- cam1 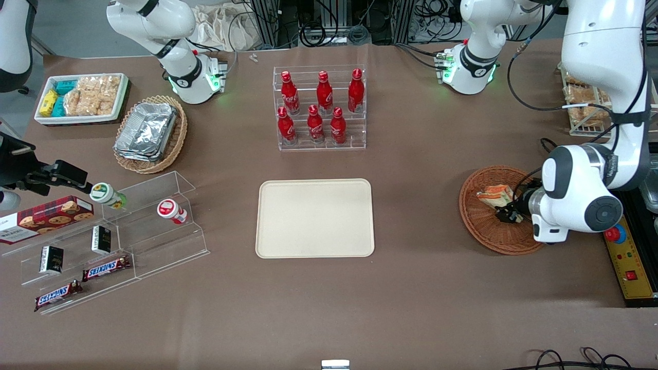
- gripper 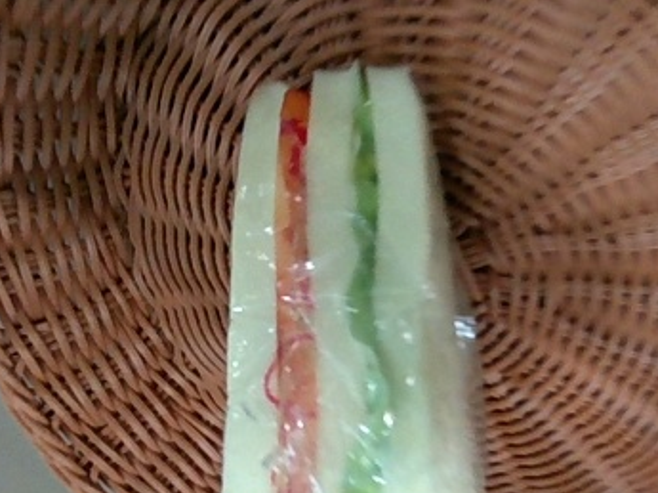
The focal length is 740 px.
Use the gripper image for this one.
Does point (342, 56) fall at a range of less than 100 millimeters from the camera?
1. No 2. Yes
1. No
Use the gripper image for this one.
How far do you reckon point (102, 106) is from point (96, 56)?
18 millimeters
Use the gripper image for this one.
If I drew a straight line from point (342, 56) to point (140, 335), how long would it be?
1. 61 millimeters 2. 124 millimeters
2. 124 millimeters
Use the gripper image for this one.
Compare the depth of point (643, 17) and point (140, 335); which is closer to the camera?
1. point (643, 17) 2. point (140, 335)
1. point (643, 17)
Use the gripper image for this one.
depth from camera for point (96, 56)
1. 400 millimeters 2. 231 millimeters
2. 231 millimeters
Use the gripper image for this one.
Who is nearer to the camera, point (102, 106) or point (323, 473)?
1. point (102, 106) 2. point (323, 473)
2. point (323, 473)
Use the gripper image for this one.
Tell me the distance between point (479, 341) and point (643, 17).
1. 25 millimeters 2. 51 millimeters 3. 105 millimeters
3. 105 millimeters
